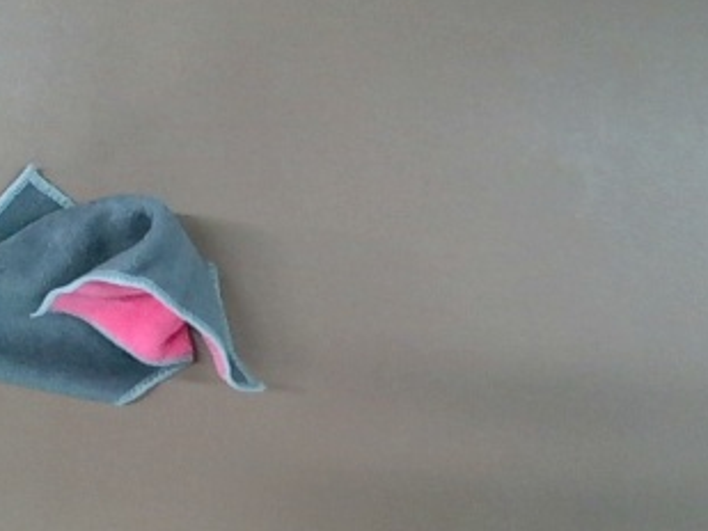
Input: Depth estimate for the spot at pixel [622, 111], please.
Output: Around 550mm
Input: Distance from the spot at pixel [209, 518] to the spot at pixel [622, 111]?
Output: Around 344mm
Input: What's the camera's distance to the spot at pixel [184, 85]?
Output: Around 504mm
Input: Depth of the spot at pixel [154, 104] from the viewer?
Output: Around 502mm
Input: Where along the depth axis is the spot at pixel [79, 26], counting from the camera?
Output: Around 490mm
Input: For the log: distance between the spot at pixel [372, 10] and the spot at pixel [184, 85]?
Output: Around 116mm
